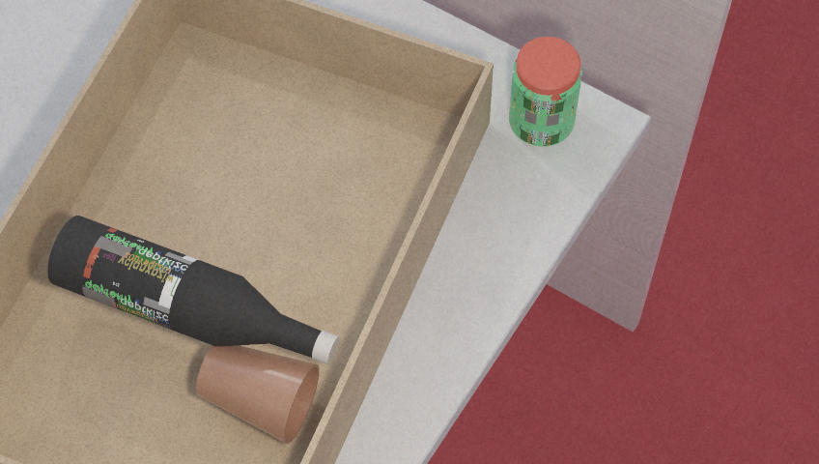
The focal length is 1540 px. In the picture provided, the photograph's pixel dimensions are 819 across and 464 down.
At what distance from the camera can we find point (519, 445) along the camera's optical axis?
2504mm

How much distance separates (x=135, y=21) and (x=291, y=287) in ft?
1.136

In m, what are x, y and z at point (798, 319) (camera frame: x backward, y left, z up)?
(-2.605, -0.656, -0.148)

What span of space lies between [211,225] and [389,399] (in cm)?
28.7

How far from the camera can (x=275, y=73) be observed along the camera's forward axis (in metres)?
1.807

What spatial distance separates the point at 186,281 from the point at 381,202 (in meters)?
0.282

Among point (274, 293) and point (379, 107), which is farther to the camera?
point (379, 107)

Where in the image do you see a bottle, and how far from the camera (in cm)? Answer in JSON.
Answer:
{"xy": [175, 291], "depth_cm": 153.2}

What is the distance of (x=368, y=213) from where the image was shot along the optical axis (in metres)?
1.718

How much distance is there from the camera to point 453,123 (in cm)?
177.3

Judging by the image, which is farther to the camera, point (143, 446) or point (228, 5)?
point (228, 5)

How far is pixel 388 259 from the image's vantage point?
5.546 ft

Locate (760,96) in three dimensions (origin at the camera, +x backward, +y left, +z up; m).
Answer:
(-2.816, -0.641, 0.248)

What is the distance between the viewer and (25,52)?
1.829m

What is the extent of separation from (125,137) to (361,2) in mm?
330

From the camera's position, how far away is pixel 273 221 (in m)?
1.714

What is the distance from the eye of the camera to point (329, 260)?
1691 millimetres

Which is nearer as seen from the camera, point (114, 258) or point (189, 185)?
point (114, 258)
